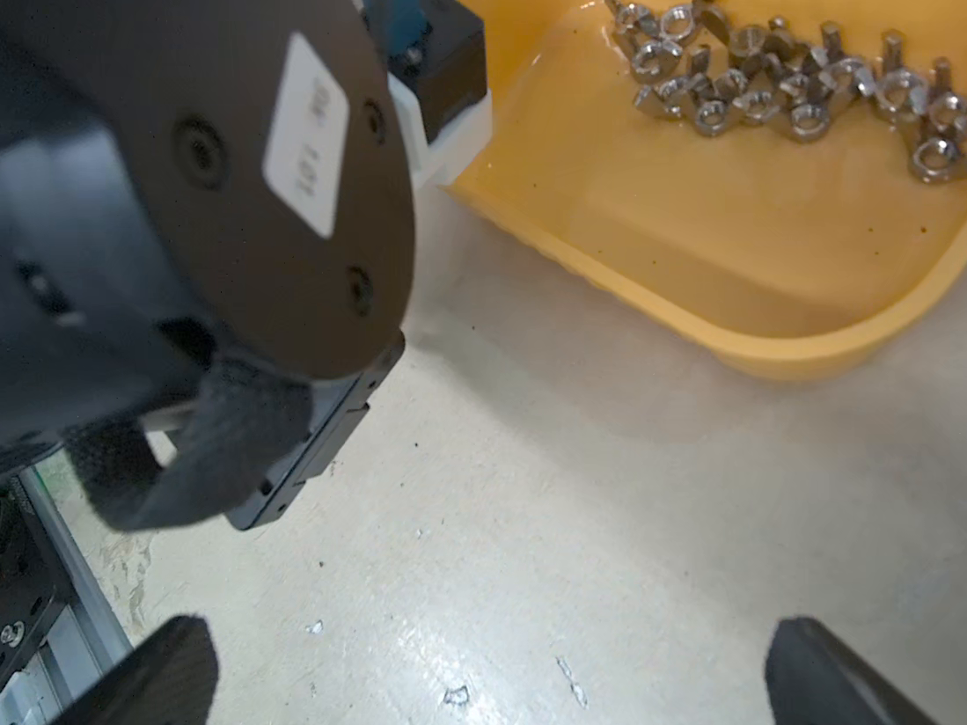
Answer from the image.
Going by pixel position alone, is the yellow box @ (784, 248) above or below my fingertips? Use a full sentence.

The yellow box @ (784, 248) appears above the fingertips in the picture.

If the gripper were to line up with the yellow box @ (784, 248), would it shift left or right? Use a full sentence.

Horizontally, the yellow box is offset from the gripper to the right.

